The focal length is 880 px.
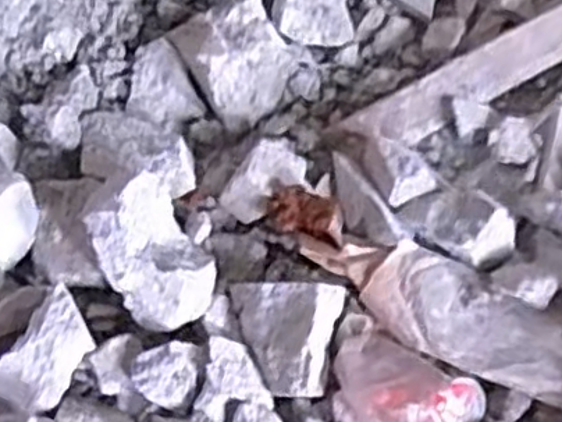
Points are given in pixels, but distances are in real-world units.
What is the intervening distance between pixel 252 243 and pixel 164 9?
0.22 m

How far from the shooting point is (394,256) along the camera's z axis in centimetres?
60.8

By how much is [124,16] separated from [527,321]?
387 mm

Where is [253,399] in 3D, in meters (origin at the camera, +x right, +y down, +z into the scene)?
(-0.017, 0.119, 0.559)

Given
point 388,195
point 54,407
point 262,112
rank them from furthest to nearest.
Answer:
point 262,112 > point 388,195 > point 54,407

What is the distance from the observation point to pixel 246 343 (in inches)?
23.24

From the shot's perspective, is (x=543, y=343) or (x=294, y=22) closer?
(x=543, y=343)

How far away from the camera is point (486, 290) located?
0.62m

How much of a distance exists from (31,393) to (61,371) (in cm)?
2.3

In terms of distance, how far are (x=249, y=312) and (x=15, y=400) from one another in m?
0.16

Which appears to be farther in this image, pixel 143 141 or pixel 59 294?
pixel 143 141

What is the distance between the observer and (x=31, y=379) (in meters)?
0.55

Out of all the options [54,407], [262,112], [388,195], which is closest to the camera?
[54,407]

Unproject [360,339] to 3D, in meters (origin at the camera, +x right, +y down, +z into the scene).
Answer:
(0.054, 0.087, 0.601)

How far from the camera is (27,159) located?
2.065 feet

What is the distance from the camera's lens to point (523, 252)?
636 mm

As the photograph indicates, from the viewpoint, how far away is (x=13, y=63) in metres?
0.67

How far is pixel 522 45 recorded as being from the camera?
711 millimetres

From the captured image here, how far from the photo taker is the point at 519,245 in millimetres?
643

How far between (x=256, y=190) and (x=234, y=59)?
10.7 centimetres

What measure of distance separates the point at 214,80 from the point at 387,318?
218mm

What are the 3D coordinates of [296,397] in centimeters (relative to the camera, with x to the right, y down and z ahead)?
(1.0, 12.0, 56.9)

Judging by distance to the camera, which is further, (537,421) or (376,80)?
(376,80)
